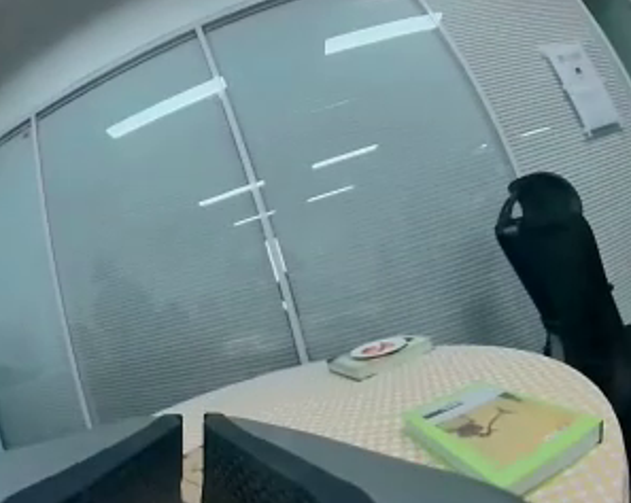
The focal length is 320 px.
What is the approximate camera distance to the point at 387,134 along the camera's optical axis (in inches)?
53.97

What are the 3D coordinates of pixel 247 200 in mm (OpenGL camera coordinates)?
(-273, 213, -1315)

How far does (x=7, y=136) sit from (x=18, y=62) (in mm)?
553

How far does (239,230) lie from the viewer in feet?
4.267

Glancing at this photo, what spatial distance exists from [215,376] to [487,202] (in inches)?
52.29

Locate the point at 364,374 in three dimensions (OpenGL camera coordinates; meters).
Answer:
(0.131, -0.301, -0.807)

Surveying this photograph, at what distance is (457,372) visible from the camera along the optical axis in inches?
26.93

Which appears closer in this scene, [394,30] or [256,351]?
[256,351]

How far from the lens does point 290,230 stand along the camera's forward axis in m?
1.315

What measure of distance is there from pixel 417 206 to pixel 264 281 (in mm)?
679

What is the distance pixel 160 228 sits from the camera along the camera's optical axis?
1278 millimetres

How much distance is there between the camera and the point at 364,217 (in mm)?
1336

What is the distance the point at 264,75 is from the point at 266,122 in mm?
241

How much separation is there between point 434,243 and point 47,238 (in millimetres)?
1788

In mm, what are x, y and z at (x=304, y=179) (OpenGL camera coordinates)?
(-36, 294, -1337)

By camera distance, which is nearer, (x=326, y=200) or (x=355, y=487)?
(x=355, y=487)

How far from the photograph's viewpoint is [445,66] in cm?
141.8

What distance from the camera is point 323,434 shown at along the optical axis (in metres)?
0.545

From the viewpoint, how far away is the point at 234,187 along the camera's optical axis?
1315 mm

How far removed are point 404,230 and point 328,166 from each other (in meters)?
0.394
